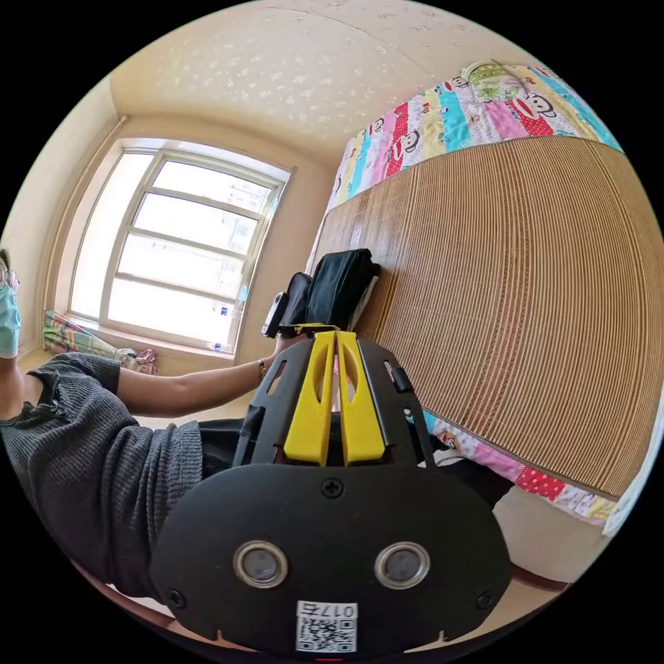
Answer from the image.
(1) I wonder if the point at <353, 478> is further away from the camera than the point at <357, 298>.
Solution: no
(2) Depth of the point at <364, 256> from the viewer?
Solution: 0.548 m
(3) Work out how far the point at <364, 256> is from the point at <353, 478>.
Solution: 0.585 m
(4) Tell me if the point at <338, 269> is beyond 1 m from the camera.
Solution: no
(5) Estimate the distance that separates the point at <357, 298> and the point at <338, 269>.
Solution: 0.114 m
